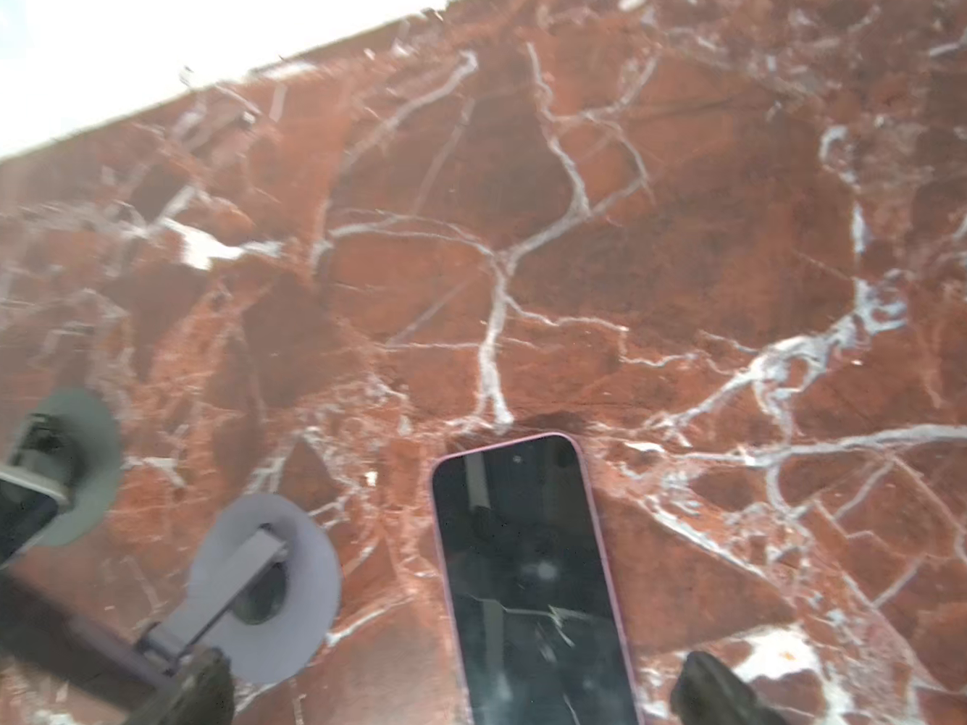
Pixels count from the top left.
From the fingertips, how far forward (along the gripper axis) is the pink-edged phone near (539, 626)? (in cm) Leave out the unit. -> 8.6
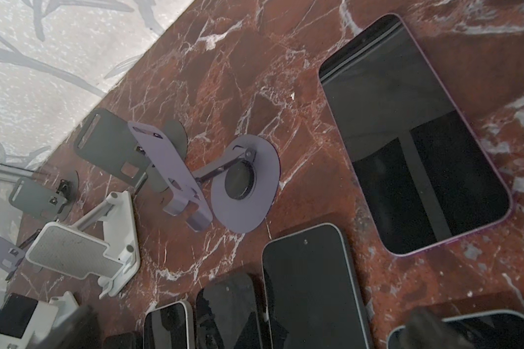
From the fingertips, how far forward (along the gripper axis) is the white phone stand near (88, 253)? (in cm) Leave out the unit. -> 20.8
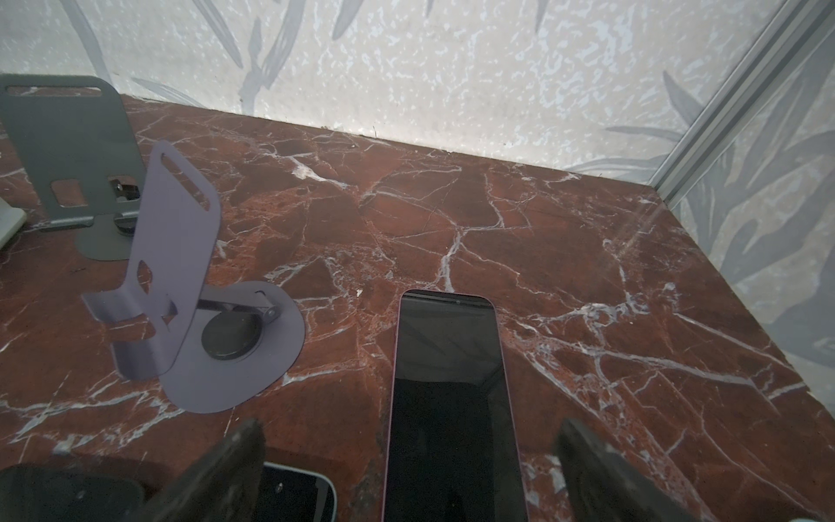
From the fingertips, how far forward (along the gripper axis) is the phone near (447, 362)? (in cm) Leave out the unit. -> 7.9
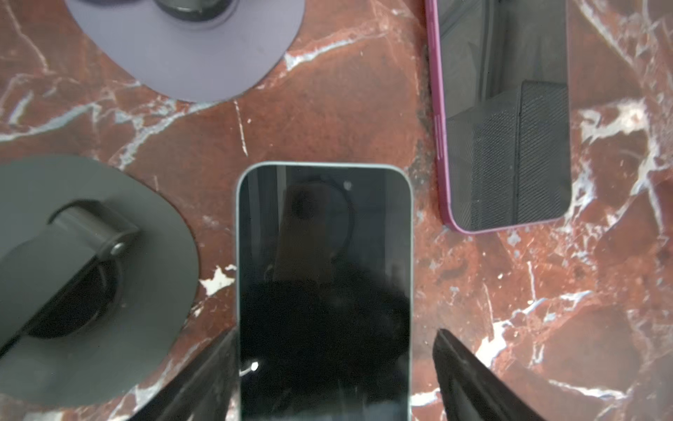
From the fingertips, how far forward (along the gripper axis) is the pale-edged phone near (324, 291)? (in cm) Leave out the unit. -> 0.9
